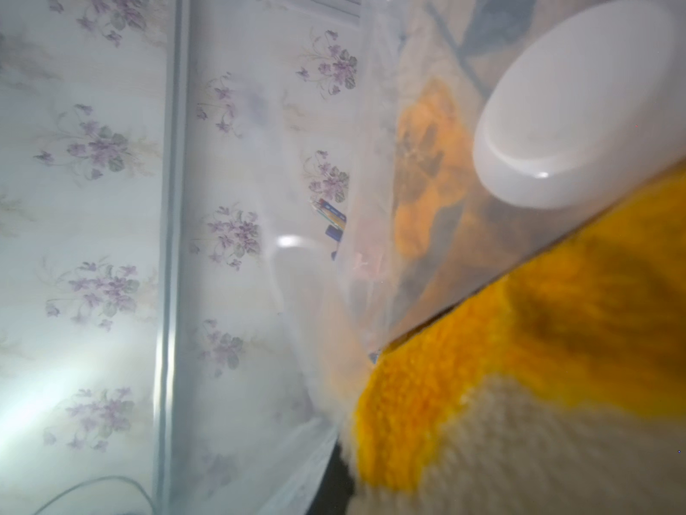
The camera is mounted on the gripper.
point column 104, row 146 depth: 519 mm.
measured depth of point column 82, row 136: 511 mm.
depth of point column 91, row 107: 509 mm.
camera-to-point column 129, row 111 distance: 520 mm.
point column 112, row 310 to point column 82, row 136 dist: 275 mm.
